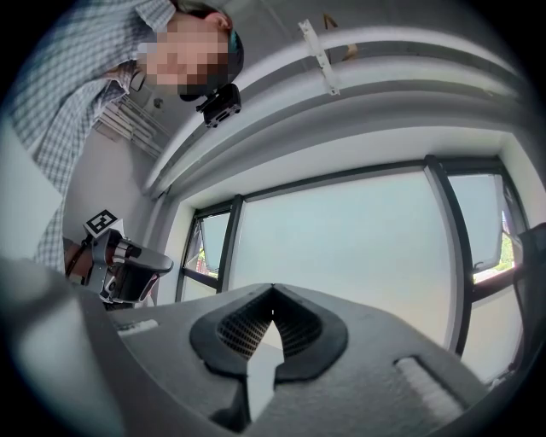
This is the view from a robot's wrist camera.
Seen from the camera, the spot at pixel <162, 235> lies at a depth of 152.0 cm.
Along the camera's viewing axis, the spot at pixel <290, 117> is 74.5 cm out.
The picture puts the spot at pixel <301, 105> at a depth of 66.0 cm.
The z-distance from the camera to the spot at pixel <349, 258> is 69.3 cm.
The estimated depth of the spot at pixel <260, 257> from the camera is 99.2 cm.
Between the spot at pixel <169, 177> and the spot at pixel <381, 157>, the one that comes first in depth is the spot at pixel <381, 157>.
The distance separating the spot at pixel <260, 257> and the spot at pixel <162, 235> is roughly 161.4 cm.
